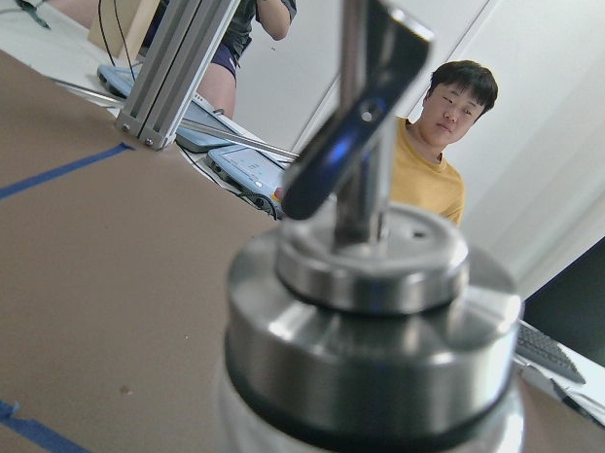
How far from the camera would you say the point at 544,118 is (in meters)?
2.288

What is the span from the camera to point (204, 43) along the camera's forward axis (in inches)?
19.98

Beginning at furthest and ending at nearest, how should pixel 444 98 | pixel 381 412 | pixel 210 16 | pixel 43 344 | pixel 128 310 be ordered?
pixel 444 98, pixel 210 16, pixel 128 310, pixel 43 344, pixel 381 412

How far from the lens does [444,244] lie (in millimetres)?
152

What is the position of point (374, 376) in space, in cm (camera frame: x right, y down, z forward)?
(2.0, 4.2, 12.6)

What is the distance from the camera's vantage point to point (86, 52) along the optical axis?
1.052 meters

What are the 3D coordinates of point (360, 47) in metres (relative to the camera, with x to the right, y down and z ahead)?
(0.016, -0.051, 0.128)

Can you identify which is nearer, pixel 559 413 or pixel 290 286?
pixel 290 286

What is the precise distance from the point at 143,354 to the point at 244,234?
0.233m

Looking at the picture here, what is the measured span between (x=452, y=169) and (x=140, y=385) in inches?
55.89

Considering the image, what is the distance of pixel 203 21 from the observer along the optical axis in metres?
0.499

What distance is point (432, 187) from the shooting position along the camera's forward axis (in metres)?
1.461

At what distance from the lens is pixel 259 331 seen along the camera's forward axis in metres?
0.137

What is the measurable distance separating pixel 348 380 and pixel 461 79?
1426 millimetres

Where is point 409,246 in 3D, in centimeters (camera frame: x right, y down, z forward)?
(3.6, 0.7, 15.0)

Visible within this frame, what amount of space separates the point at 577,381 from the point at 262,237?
3.756 ft

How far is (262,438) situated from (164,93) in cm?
47.3

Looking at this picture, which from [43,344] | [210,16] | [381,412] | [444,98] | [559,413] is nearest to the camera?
[381,412]

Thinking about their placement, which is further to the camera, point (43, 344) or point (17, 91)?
point (17, 91)

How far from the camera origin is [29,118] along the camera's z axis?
47.0cm

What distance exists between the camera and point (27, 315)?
28.0 centimetres

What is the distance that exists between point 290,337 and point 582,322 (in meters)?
0.758
